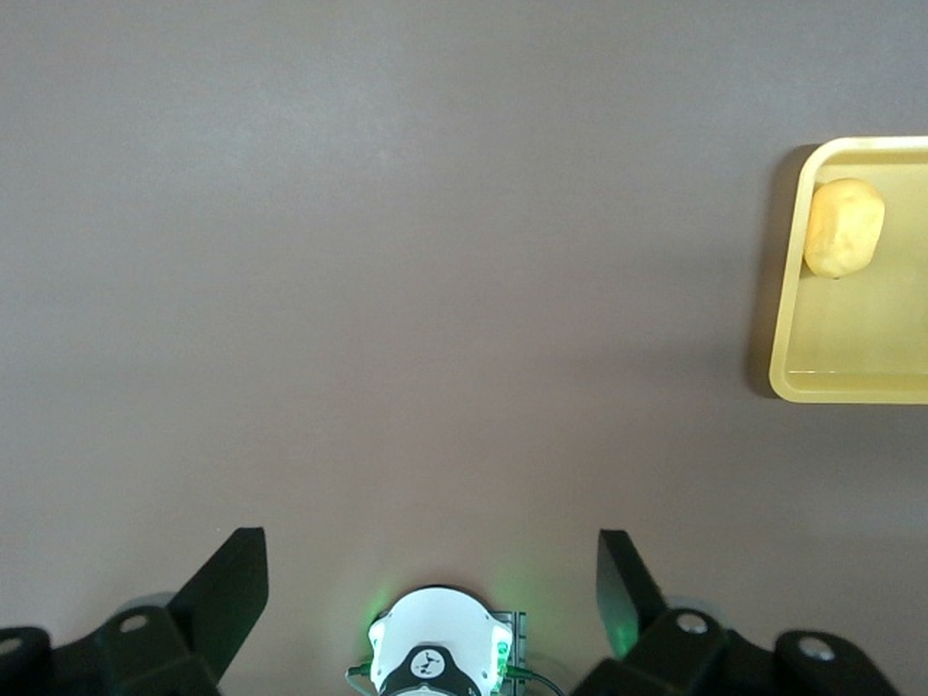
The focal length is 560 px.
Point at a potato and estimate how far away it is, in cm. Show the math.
Pixel: (844, 229)
Edge pixels: (836, 277), (852, 179)
Apparent span = sqrt((852 - 836)^2 + (277 - 179)^2) = 99 px
Physical span ≈ 9.1 cm
Depth = focal length * physical span / apparent span = 560 * 9.1 / 99 = 51.5 cm
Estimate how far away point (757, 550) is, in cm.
66.1
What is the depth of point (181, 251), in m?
0.615
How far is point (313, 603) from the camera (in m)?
0.739
